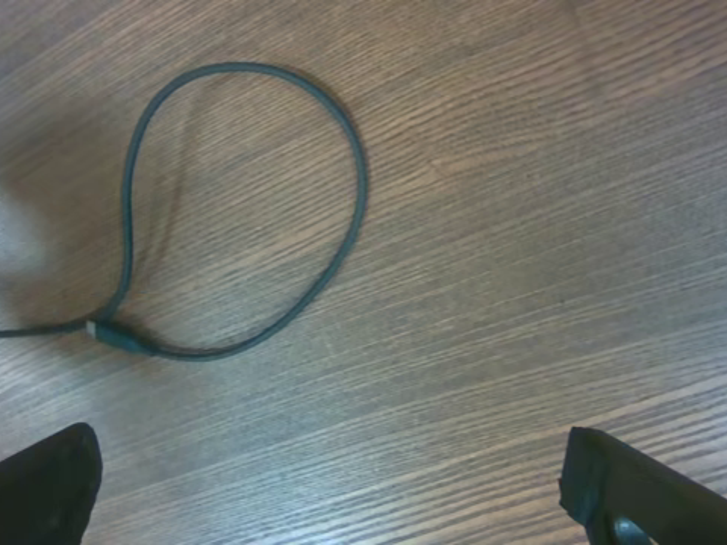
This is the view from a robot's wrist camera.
Give me the depth of the small plug located at column 120, row 335. Tell me briefly.

25.6 cm, roughly.

How far do I need to slide sideways to line up with the small plug located at column 120, row 335? Tell me briefly.

11.5 cm left to line up with the small plug located at column 120, row 335.

